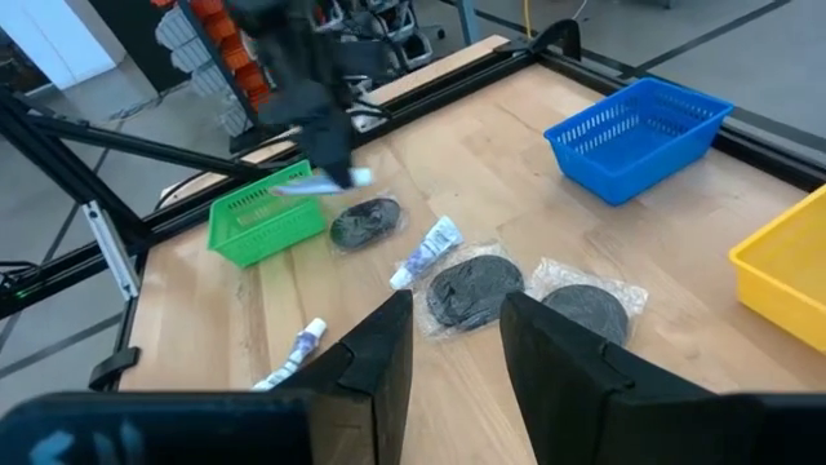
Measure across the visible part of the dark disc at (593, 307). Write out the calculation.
Real size ~ 6.6 cm
Endpoints: (559, 289), (628, 327)
Size in pixels = sqrt((628 - 559)**2 + (327 - 289)**2) = 79 px
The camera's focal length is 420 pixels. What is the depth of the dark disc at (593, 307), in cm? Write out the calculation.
Depth = focal length * real size / size in pixels = 420 * 6.6 / 79 = 35.1 cm
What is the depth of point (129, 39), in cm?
361.4
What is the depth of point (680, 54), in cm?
217.0
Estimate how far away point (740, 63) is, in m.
1.956
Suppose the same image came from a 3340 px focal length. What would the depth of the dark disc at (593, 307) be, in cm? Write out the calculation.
Depth = focal length * real size / size in pixels = 3340 * 6.6 / 79 = 279.0 cm
